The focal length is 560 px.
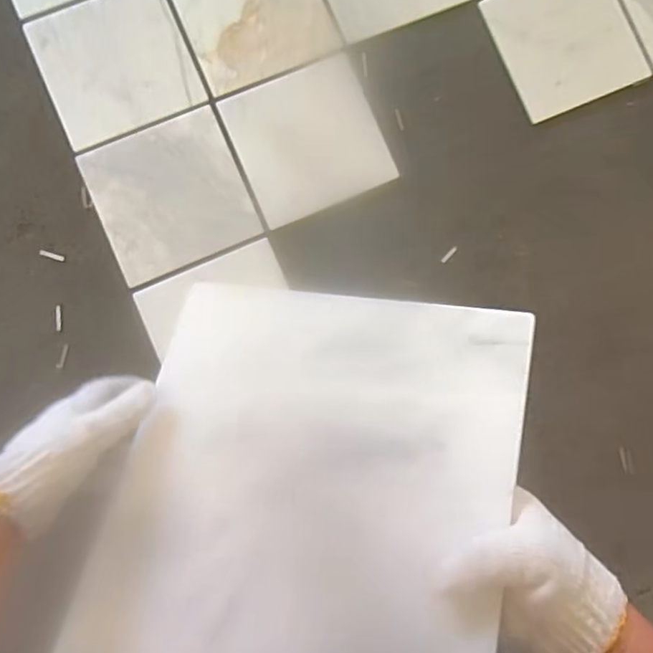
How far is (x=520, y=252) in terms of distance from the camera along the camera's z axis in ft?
4.156

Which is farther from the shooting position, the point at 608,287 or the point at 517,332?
the point at 608,287

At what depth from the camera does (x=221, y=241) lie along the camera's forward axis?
1169mm

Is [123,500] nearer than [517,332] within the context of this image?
No

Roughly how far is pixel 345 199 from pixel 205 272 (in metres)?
0.332

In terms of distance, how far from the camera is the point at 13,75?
45.17 inches

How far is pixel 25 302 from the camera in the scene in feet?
3.764

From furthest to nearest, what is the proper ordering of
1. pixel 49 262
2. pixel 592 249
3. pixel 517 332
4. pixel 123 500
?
pixel 592 249
pixel 49 262
pixel 123 500
pixel 517 332

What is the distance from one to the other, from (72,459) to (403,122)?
99.0cm

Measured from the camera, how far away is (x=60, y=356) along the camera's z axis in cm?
115.8

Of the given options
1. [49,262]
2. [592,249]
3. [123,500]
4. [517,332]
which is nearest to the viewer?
[517,332]

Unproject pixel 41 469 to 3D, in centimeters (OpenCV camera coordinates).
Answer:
(-19.3, 9.6, 40.5)

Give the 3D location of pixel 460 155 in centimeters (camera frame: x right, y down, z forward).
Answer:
(30.5, -39.0, 122.0)

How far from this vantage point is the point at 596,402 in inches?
56.31

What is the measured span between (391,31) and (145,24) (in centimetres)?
51.7

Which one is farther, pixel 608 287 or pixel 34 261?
pixel 608 287

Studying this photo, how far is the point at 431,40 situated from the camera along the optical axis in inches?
45.85

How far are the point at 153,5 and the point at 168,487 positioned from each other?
108.4 cm

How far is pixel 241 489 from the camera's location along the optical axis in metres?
0.435

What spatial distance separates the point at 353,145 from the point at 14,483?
93.7 centimetres

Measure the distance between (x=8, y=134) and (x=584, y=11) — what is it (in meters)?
1.258

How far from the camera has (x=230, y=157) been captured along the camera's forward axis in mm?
1160

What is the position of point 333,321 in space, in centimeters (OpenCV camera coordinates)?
(0.7, -0.6, 48.7)
